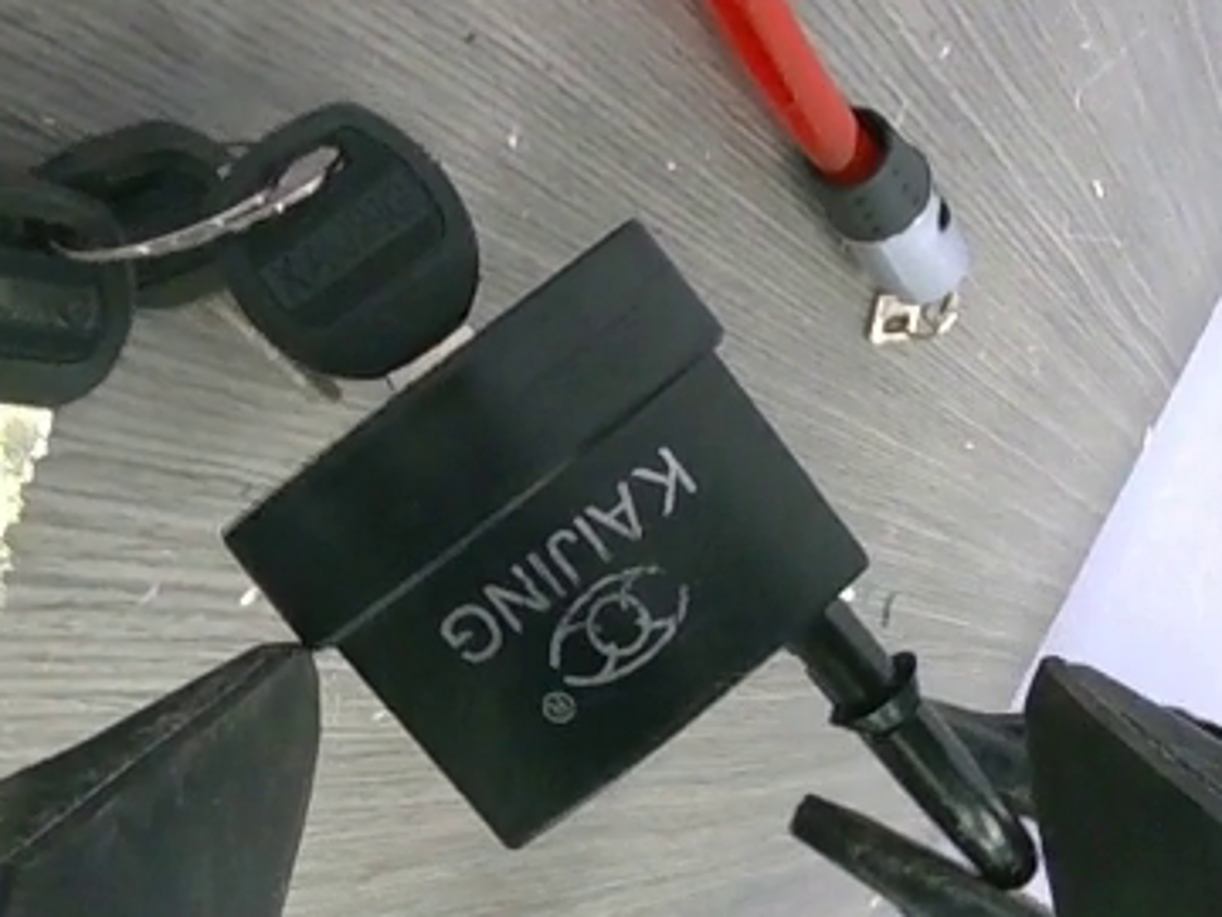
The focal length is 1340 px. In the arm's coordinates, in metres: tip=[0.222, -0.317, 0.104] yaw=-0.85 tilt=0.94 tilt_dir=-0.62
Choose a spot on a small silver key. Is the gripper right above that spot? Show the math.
Small silver key: at (1, 439)
Where the gripper would land: (177, 405)
Gap right in the picture ≈ -0.026 m
Gap up in the picture ≈ 0.010 m, ignoring height (the point only appears below the landing spot because of the viewpoint)
Picture right, in the arm's axes = (cos(yaw), sin(yaw)) = (cos(-0.85), sin(-0.85)) = (0.660, -0.751)
Picture up, in the arm's axes = (-sin(yaw), cos(yaw)) = (0.751, 0.660)
Move = gap right × picture right + gap up × picture up = -0.026 × (0.660, -0.751) + 0.010 × (0.751, 0.660) = (-0.010, 0.026) m
Goal = tip + move = (0.222, -0.317) + (-0.010, 0.026) = (0.212, -0.291) m
Length of the move = √((-0.010)² + 0.026²) = 0.028 m
Lined up (within 0.02 m)? 0.028 ≥ 0.02, so no
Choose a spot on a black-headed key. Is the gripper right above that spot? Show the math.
Black-headed key: at (358, 283)
Where the gripper would land: (177, 405)
Gap right in the picture ≈ -0.006 m, ignoring height (the point only appears right of the landing spot because of the viewpoint)
Gap up in the picture ≈ 0.040 m
Picture right, in the arm's axes = (cos(yaw), sin(yaw)) = (cos(-0.85), sin(-0.85)) = (0.660, -0.751)
Picture up, in the arm's axes = (-sin(yaw), cos(yaw)) = (0.751, 0.660)
Move = gap right × picture right + gap up × picture up = -0.006 × (0.660, -0.751) + 0.040 × (0.751, 0.660) = (0.026, 0.031) m
Goal = tip + move = (0.222, -0.317) + (0.026, 0.031) = (0.248, -0.286) m
Length of the move = √(0.026² + 0.031²) = 0.040 m
Lined up (within 0.02 m)? 0.040 ≥ 0.02, so no
